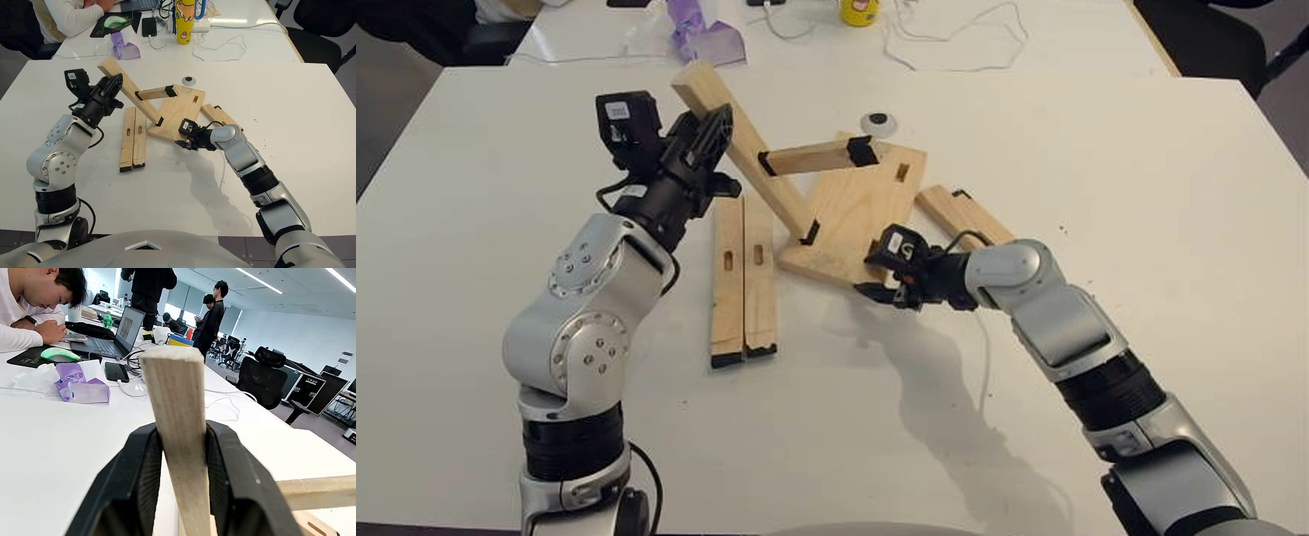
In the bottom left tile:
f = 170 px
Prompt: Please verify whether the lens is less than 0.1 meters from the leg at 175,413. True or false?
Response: true

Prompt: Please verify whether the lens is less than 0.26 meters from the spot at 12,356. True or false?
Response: false

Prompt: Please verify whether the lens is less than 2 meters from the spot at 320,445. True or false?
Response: true

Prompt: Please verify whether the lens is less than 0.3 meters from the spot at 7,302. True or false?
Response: false

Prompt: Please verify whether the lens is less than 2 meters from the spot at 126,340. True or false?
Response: true

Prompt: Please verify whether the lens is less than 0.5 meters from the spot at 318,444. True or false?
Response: false

